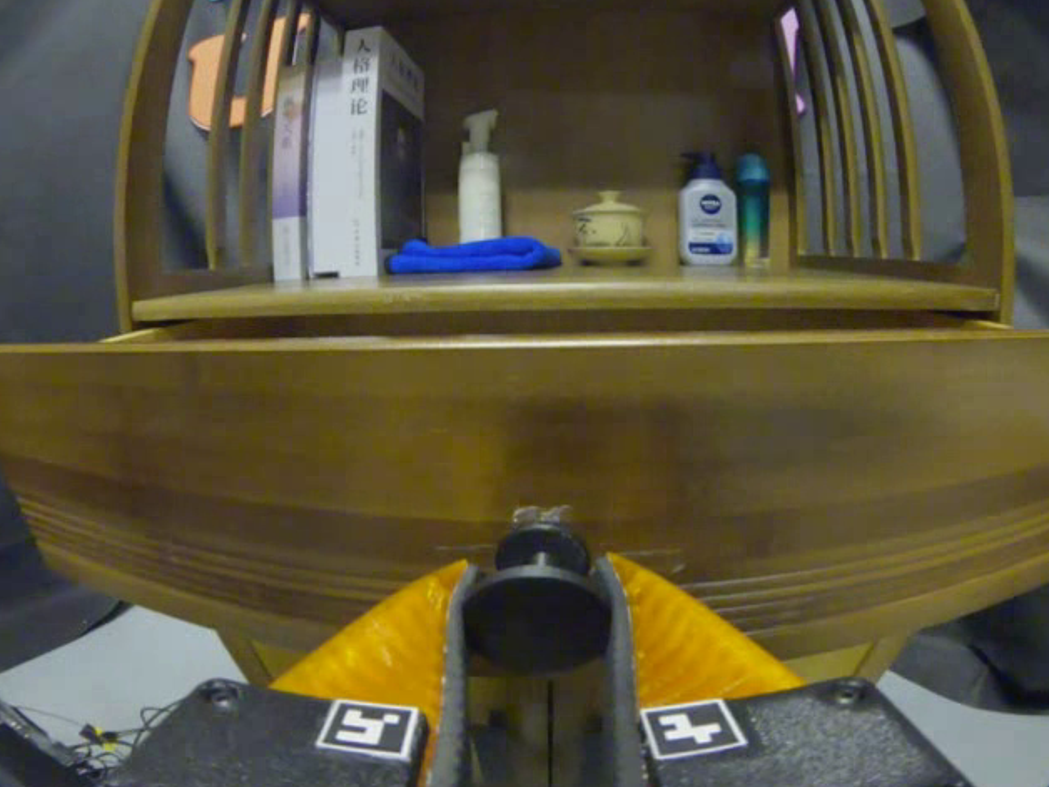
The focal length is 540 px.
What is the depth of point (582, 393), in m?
0.14
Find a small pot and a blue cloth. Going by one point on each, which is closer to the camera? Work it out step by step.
Small pot: pixel (610, 223), depth ≈ 50.8 cm
Blue cloth: pixel (506, 253), depth ≈ 45.2 cm
Depths: 45.2 < 50.8
Closer: blue cloth
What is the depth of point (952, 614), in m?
0.15
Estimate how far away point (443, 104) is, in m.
0.56
